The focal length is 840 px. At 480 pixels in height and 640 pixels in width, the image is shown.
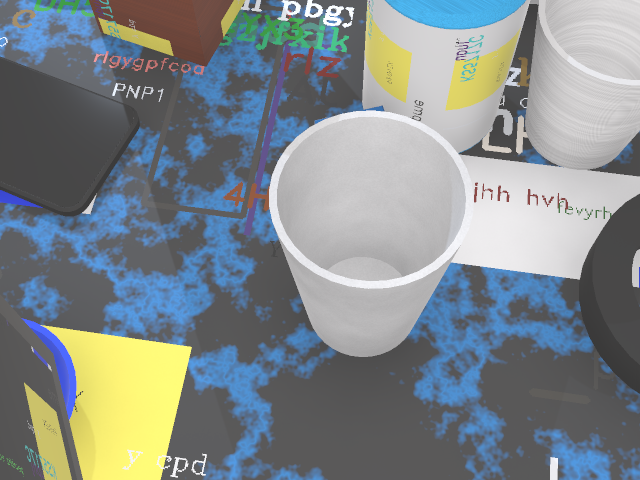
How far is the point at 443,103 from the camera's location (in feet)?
1.327

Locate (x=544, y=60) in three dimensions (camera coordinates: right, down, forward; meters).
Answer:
(0.104, -0.083, 0.390)

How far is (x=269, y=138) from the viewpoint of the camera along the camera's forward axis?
460 mm

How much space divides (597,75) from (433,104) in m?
0.077

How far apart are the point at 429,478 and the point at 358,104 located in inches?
8.10

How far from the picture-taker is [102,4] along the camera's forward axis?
1.537ft

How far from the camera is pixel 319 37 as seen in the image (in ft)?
1.610

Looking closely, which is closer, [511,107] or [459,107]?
[459,107]

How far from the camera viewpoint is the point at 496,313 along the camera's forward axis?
41.2 cm

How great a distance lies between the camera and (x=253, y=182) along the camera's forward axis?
44.7 cm

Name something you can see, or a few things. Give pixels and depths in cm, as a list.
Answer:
- cup [369, 224]: 39.8 cm

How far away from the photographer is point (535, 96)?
1.379 ft

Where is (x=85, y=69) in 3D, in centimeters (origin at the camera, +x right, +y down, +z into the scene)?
(-13.4, -9.8, 48.3)

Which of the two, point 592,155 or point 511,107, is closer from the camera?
point 592,155

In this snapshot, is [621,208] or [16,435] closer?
[16,435]

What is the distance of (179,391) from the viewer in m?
0.396

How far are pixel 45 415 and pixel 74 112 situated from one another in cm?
24.9

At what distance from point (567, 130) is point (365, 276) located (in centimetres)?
12.3
